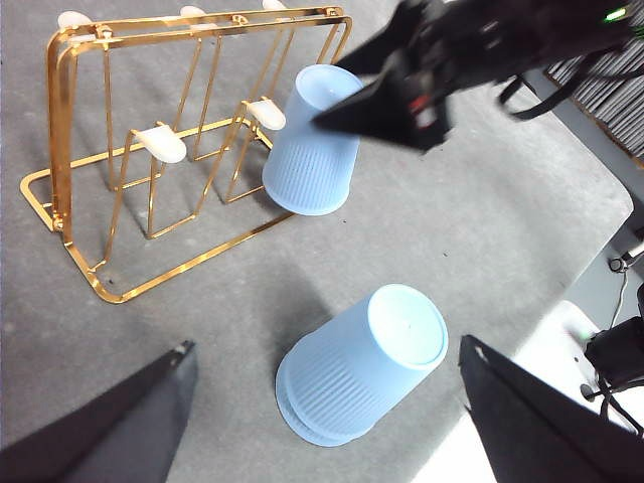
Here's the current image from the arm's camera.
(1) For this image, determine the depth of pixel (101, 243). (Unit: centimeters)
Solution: Close to 36.0 centimeters.
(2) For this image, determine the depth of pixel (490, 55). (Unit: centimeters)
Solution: Close to 28.9 centimeters.
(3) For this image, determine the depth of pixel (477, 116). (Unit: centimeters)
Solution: Close to 74.9 centimeters.
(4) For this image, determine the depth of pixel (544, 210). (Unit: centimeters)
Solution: Close to 67.7 centimeters.
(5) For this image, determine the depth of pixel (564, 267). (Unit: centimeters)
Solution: Close to 61.9 centimeters.
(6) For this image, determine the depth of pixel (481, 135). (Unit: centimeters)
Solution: Close to 72.1 centimeters.
